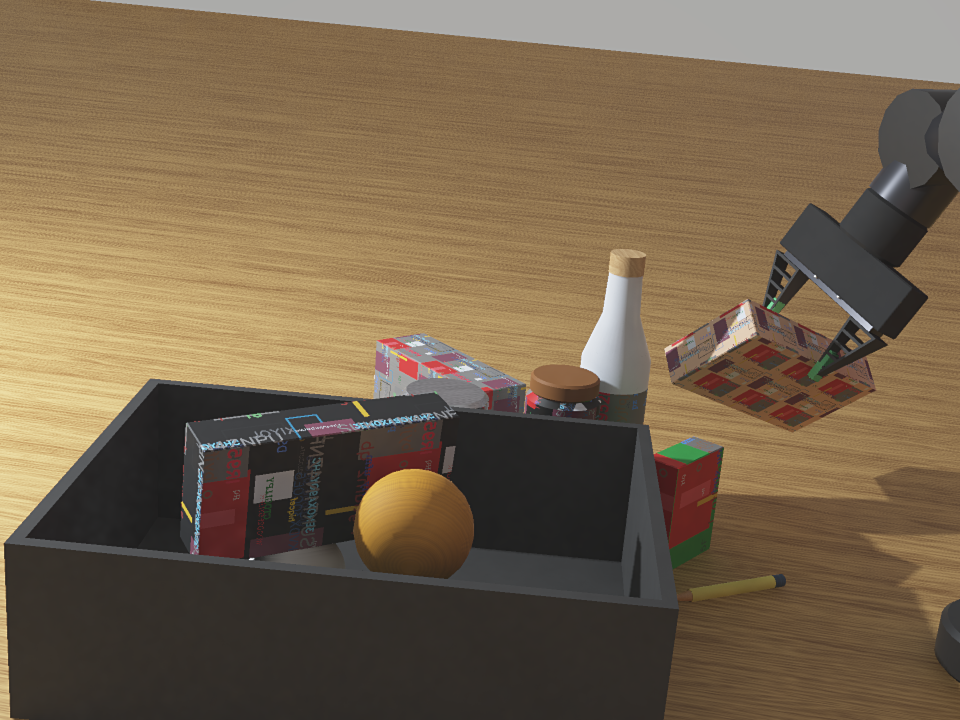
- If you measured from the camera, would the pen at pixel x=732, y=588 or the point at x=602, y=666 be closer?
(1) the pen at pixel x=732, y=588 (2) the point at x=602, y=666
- 2
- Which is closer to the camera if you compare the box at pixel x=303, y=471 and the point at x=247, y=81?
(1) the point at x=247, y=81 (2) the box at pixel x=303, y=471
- 2
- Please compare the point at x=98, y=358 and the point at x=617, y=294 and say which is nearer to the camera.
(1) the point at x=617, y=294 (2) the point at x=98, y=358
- 1
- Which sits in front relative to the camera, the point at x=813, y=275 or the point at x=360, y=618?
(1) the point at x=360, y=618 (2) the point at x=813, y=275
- 1
